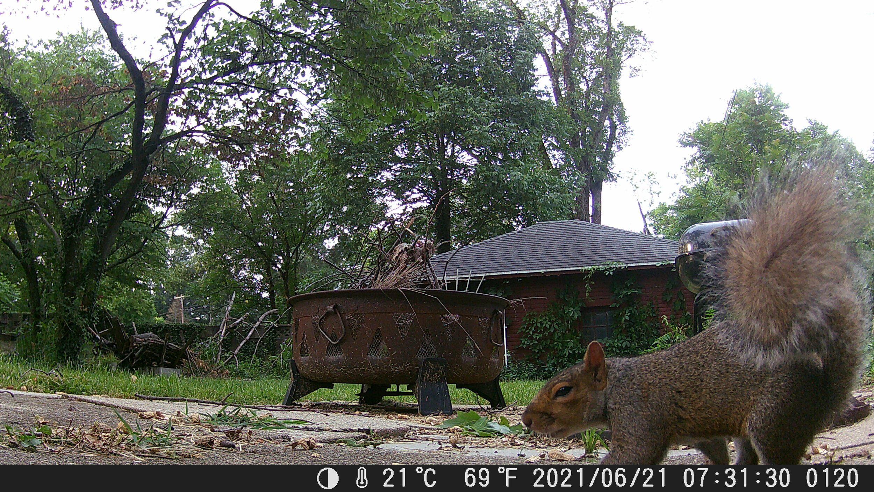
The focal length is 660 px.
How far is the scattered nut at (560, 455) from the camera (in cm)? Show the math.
Edge pixels: (547, 455), (576, 458)
Physical size ≈ 14.1 cm
Size in the image = √((576 − 547)² + (458 − 455)²) = 29 px
Distance from the camera = focal length × physical size ÷ size in the image = 660 × 14.1 ÷ 29 = 320.9 cm
